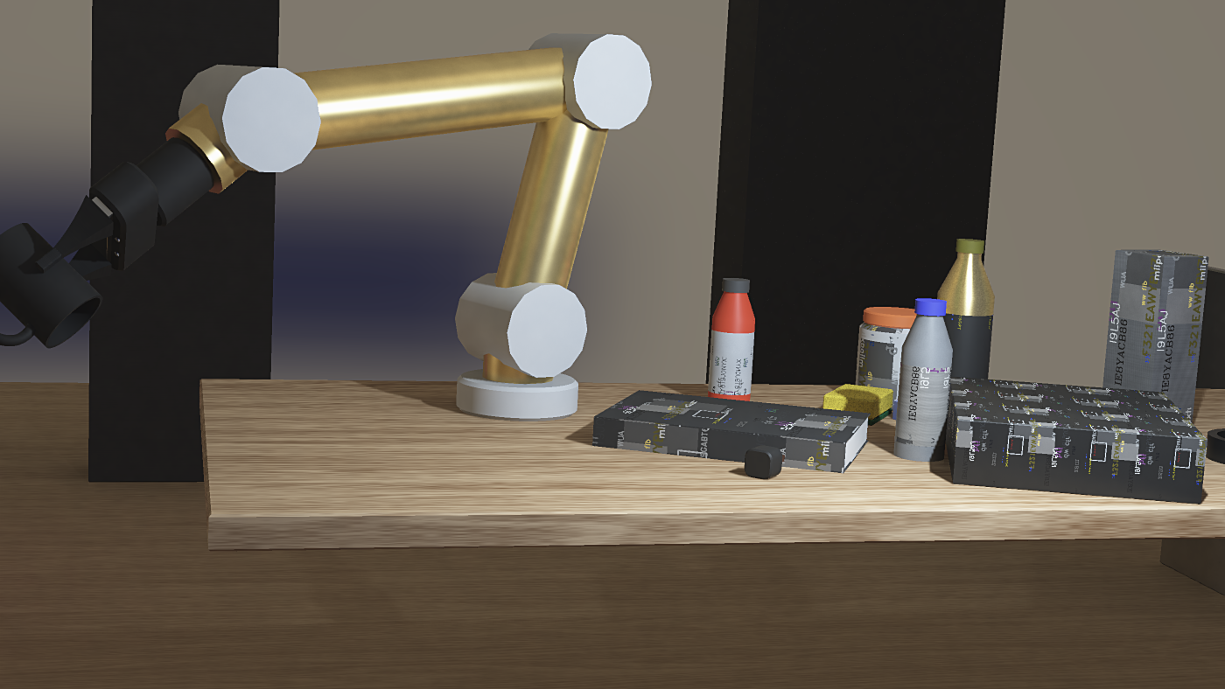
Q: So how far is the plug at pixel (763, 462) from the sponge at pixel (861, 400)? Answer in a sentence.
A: Measured in 3D, the distance from the plug at pixel (763, 462) to the sponge at pixel (861, 400) is 0.32 m.
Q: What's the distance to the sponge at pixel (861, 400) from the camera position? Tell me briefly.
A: The sponge at pixel (861, 400) sits 1.90 m from the camera.
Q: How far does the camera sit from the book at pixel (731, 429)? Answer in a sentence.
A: The estimated depth of the book at pixel (731, 429) from the camera is 1.69 m.
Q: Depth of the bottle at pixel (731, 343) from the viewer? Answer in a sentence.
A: The bottle at pixel (731, 343) has a depth from the camera of 1.95 m.
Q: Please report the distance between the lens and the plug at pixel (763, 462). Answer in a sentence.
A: The range from the camera to the plug at pixel (763, 462) is 1.61 m.
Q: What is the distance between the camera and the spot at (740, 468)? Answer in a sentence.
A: In this image, the depth of the spot at (740, 468) is roughly 1.66 m.
